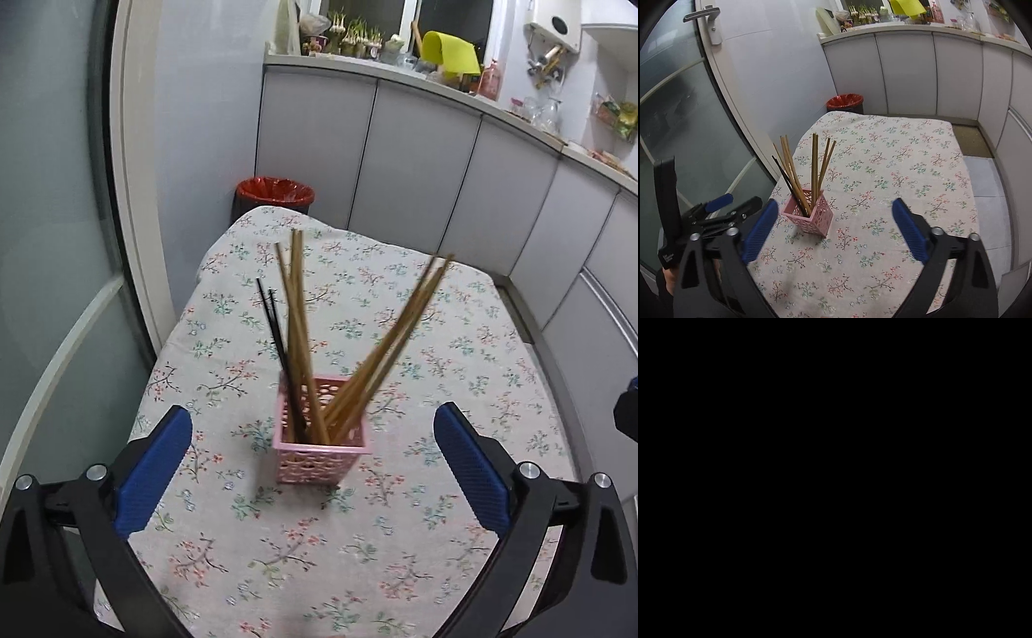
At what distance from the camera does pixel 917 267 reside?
21.1 cm

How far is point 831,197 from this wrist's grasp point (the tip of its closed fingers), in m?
0.29

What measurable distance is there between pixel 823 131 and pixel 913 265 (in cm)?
58.1

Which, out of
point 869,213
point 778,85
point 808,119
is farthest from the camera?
point 808,119

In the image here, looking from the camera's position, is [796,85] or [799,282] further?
[796,85]

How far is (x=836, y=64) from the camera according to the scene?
3.233 ft

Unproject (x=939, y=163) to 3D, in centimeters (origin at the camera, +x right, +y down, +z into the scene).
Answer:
(31.4, 1.3, 38.2)

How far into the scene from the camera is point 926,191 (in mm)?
337

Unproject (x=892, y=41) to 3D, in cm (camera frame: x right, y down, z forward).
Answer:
(37.0, -77.6, 71.2)

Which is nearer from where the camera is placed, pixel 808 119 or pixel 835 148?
pixel 835 148

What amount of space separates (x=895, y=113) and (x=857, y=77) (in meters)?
0.41

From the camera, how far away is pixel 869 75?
3.157 ft

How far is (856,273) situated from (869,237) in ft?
0.29

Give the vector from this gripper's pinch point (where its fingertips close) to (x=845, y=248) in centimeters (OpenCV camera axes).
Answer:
(2.0, 16.1, 16.4)

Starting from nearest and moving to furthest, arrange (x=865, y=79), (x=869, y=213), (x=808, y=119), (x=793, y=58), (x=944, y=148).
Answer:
(x=869, y=213), (x=944, y=148), (x=793, y=58), (x=808, y=119), (x=865, y=79)

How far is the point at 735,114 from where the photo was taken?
0.35 m

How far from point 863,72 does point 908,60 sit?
1.142ft

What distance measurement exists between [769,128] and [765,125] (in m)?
0.02

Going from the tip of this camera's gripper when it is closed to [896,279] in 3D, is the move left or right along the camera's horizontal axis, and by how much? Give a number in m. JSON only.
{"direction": "right", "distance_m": 0.119}

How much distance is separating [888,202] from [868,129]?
0.34m

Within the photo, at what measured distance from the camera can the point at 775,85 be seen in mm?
619

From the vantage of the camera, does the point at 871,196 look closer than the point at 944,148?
Yes

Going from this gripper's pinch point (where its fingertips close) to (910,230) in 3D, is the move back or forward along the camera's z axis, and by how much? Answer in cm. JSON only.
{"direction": "back", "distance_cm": 4.6}

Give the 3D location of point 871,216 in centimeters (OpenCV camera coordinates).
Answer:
(8.6, 13.7, 33.9)

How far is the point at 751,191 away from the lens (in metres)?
0.43

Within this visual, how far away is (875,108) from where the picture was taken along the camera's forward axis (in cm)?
113.2

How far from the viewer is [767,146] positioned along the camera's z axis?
475mm
